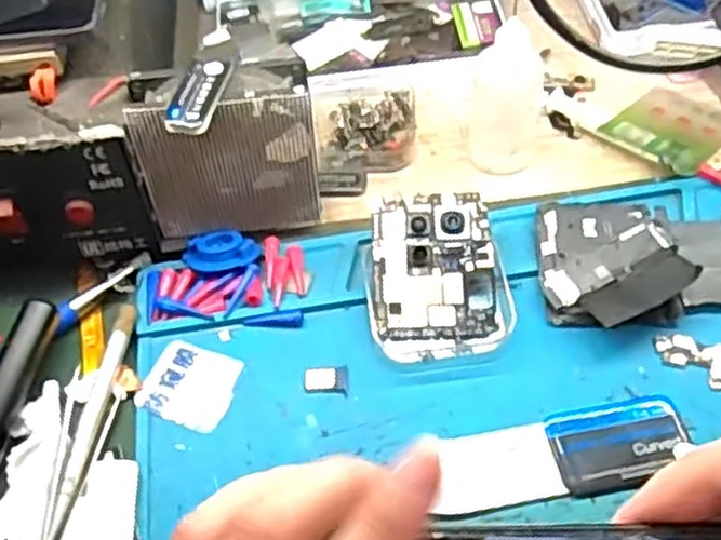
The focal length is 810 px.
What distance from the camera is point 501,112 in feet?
1.33

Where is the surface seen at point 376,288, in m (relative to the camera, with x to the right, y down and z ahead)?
(0.007, 0.008, 0.361)

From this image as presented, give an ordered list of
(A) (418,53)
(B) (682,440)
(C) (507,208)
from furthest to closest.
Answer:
(A) (418,53), (C) (507,208), (B) (682,440)

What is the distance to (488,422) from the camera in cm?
33.7

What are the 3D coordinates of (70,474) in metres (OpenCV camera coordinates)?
(-0.118, 0.083, 0.324)

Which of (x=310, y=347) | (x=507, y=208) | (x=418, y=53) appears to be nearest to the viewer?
(x=310, y=347)

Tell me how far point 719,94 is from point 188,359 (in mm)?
318

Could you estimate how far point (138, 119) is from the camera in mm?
342

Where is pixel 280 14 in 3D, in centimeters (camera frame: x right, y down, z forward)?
(-5.2, -16.7, 52.5)

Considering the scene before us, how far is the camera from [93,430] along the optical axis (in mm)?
339

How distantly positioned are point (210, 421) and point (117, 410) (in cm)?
4.2

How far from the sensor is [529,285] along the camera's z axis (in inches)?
14.68

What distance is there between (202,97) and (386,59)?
0.18m

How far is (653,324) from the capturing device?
1.179ft

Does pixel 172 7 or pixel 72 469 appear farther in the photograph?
pixel 172 7

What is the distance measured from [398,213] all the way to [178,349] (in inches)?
4.64

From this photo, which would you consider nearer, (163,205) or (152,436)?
(152,436)

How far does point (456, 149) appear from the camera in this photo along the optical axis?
43.9cm

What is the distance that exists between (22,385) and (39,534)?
66mm

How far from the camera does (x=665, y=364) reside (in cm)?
34.6

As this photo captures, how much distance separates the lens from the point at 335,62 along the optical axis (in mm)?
484

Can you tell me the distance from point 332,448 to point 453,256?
0.10m

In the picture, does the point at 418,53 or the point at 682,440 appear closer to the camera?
the point at 682,440
